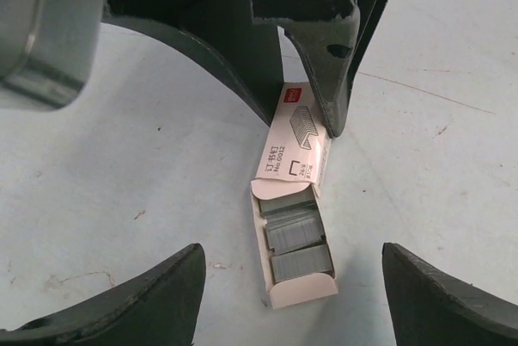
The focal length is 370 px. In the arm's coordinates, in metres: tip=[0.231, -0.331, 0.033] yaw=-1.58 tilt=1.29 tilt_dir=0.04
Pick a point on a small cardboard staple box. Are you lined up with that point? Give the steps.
Small cardboard staple box: pixel (291, 168)
Where the gripper would land if it went straight down: (299, 260)
Error right in the image ≈ -0.001 m
Error up in the image ≈ 0.042 m
Image right, in the arm's axes = (cos(yaw), sin(yaw)) = (cos(-1.58), sin(-1.58)) = (-0.009, -1.000)
Image up, in the arm's axes = (-sin(yaw), cos(yaw)) = (1.000, -0.009)
Move = error right * image right + error up * image up = -0.001 * (-0.009, -1.000) + 0.042 * (1.000, -0.009) = (0.042, 0.001) m
Target = tip + move = (0.231, -0.331) + (0.042, 0.001) = (0.273, -0.330) m
Length of the move = sqrt(0.042^2 + 0.001^2) = 0.042 m
Lined up (within 0.02 m)? 0.042 >= 0.02, so no
